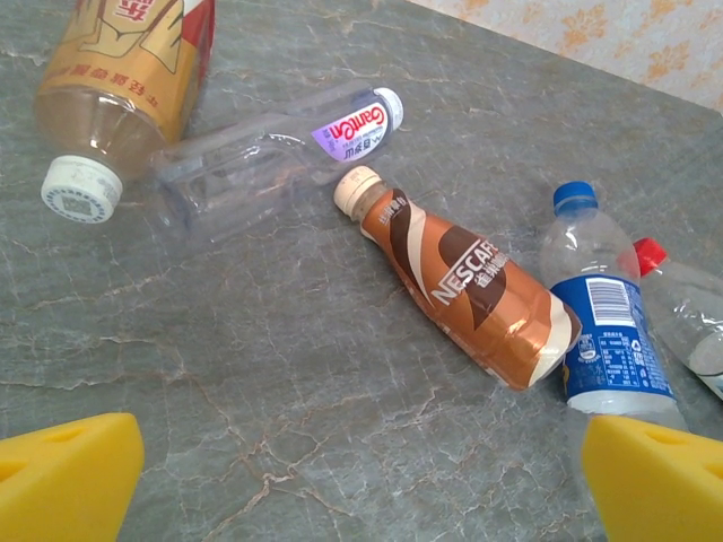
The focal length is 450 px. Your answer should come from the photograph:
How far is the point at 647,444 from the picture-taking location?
0.250 feet

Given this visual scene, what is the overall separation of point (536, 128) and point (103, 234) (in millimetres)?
396

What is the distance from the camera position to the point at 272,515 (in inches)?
7.94

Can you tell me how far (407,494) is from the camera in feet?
0.747

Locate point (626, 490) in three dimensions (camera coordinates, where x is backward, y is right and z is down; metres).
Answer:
(-0.081, 0.050, 0.040)

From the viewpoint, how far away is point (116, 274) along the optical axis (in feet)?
0.745

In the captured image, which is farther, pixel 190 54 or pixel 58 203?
pixel 190 54

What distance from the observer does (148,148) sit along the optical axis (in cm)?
22.1

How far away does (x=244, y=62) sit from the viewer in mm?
335

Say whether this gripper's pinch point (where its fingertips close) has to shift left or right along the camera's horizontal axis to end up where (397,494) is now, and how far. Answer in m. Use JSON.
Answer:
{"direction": "right", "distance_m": 0.020}

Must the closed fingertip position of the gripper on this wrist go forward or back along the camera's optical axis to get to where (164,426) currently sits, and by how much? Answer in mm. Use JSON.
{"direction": "forward", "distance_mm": 109}

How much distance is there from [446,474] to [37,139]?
293mm

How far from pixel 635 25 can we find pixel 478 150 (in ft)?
1.050

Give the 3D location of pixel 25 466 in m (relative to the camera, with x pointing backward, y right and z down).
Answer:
(-0.068, -0.051, 0.030)

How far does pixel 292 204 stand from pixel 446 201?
125 millimetres

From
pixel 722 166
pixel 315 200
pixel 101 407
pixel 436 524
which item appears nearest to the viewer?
pixel 101 407

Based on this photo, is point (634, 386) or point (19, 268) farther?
point (634, 386)

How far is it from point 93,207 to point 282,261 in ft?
0.336

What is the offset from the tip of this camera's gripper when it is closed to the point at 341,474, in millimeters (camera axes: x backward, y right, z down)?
(-127, -8, 67)

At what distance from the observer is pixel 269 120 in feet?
0.797

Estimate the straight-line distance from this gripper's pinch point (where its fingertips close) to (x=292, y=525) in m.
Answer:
0.140

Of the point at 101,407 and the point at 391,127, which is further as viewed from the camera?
the point at 391,127

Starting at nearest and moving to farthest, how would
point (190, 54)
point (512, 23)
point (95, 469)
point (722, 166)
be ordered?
point (95, 469) → point (190, 54) → point (512, 23) → point (722, 166)

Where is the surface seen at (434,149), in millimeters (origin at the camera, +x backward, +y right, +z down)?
(-367, 65, -101)

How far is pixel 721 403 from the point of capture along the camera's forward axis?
13.61 inches

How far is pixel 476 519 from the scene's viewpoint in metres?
0.234

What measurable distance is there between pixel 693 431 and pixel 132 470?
38.0 centimetres
